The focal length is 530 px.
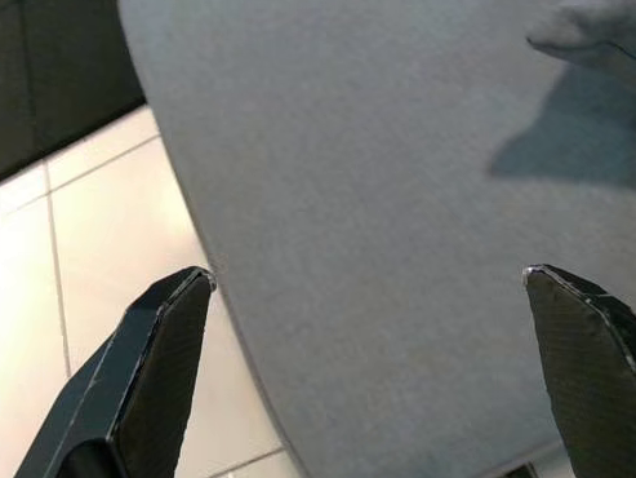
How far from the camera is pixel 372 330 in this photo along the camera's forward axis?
0.315 meters

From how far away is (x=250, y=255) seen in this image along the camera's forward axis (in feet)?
1.162

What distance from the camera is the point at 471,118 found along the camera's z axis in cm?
32.2

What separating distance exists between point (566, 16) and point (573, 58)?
19mm

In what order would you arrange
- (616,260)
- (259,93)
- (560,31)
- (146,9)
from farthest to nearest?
(146,9), (259,93), (616,260), (560,31)

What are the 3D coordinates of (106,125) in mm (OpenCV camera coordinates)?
(-371, -198, 924)

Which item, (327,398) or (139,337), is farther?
(327,398)

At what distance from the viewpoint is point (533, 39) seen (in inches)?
9.05

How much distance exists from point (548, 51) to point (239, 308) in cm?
23.5

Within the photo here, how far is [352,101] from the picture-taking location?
1.174 ft

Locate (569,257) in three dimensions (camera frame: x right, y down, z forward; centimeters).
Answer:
(13.9, 1.0, 28.6)

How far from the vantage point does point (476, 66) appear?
13.07 inches

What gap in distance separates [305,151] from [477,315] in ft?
0.514

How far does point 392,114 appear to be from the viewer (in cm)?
34.3

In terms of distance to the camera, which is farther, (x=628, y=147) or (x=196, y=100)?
(x=196, y=100)

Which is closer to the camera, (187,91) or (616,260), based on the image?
(616,260)

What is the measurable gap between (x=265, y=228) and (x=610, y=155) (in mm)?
215

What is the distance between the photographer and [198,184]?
1.273 ft

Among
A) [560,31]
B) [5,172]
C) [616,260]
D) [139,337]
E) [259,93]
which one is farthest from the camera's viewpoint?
[5,172]

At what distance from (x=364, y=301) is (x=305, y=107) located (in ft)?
0.476

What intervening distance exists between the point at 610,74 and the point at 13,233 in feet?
3.117

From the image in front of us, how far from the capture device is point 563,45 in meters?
0.224

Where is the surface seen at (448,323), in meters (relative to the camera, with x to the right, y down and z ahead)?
(0.075, 0.049, 0.301)
